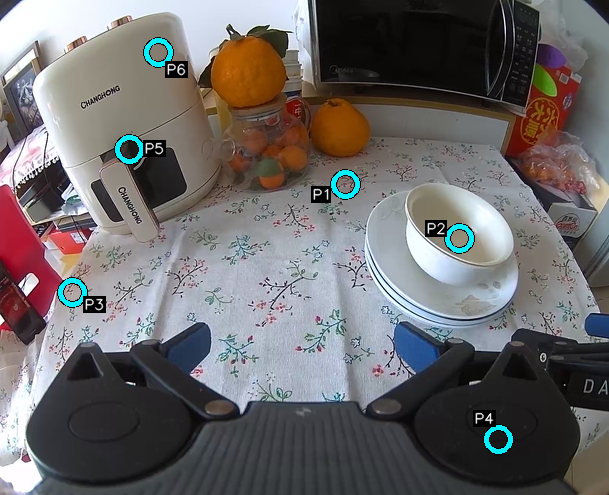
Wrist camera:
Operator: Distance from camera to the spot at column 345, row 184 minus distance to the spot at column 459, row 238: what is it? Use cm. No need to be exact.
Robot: Roughly 13 centimetres.
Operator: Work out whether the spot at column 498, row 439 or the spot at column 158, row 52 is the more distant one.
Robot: The spot at column 158, row 52.
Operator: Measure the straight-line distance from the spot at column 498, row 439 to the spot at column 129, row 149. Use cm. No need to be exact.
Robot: Roughly 38 centimetres.
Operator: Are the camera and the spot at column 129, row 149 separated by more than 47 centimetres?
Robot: No.
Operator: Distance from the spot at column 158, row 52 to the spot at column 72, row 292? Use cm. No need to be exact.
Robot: Roughly 34 centimetres.
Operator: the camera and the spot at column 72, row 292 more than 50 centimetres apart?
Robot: No.
